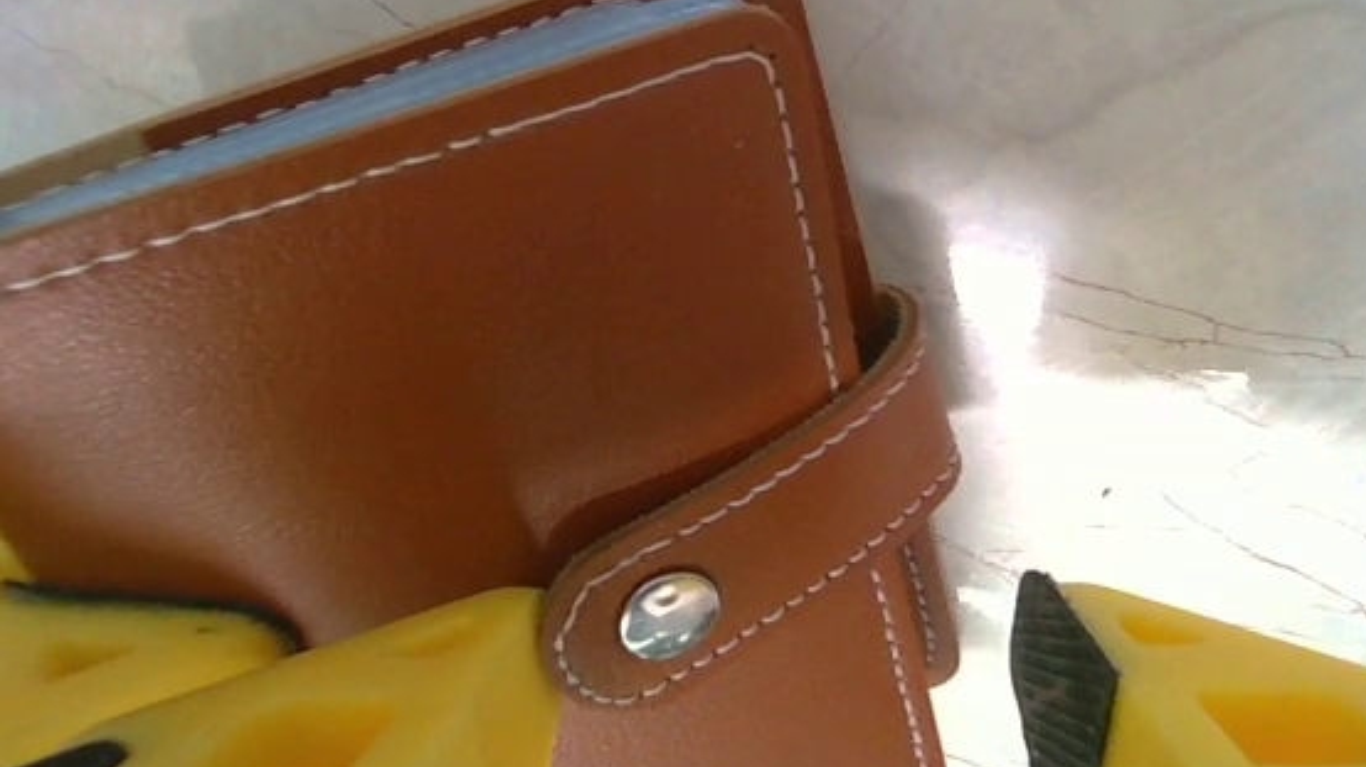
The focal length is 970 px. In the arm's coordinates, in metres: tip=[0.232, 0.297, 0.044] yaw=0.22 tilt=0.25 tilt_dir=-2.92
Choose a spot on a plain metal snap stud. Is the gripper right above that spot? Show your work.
Plain metal snap stud: pixel (669, 612)
Spot straight below the gripper: (797, 620)
Gap right in the image ≈ -0.010 m
Gap up in the image ≈ 0.005 m
Image right, in the arm's axes = (cos(yaw), sin(yaw)) = (cos(0.22), sin(0.22)) = (0.976, 0.218)
Image up, in the arm's axes = (-sin(yaw), cos(yaw)) = (-0.218, 0.976)
Move = gap right × image right + gap up × image up = -0.010 × (0.976, 0.218) + 0.005 × (-0.218, 0.976) = (-0.011, 0.003) m
Goal = tip + move = (0.232, 0.297) + (-0.011, 0.003) = (0.221, 0.300) m
Distance to move = √((-0.011)² + 0.003²) = 0.011 m
Lined up (within 0.02 m)? 0.011 < 0.02, so yes
